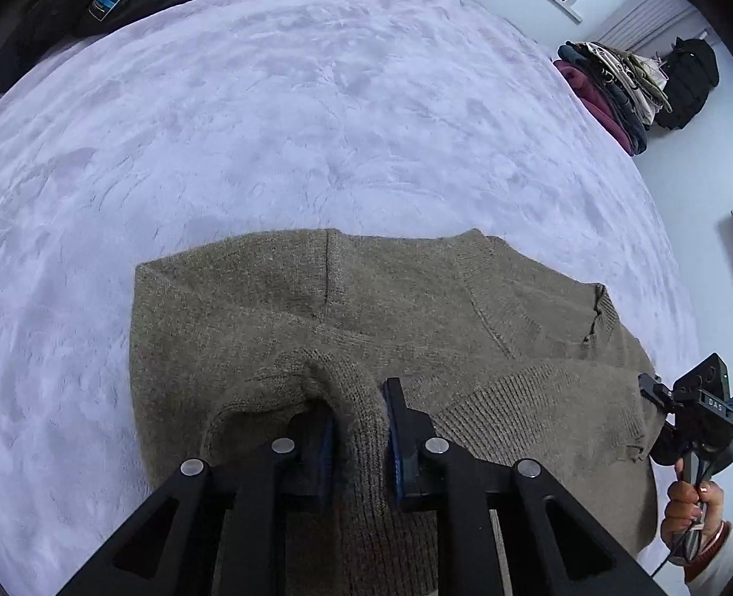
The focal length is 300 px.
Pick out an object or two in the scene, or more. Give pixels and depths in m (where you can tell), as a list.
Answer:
- black bag [690,81]
- pale lilac fleece blanket [285,125]: 0.163 m
- brown knitted sweater [407,309]: 0.146 m

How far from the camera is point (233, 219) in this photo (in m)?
0.137

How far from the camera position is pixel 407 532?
0.243 ft

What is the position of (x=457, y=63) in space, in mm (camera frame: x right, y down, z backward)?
(117, -298, -280)

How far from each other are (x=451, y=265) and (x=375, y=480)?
122mm

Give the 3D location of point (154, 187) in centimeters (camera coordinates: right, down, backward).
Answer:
(-11.6, -6.2, -12.6)

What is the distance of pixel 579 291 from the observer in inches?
7.99

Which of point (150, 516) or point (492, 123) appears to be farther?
point (492, 123)

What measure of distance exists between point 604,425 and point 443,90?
330 millimetres

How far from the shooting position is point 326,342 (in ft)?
0.396

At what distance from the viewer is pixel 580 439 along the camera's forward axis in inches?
5.97

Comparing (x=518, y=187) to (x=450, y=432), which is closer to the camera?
(x=450, y=432)

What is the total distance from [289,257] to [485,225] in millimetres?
139

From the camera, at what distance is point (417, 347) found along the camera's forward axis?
138mm

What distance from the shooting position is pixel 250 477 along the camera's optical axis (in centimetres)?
6.0

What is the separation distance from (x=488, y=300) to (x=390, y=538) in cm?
13.6

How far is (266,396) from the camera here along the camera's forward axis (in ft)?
0.325

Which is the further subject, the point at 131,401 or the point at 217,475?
the point at 131,401
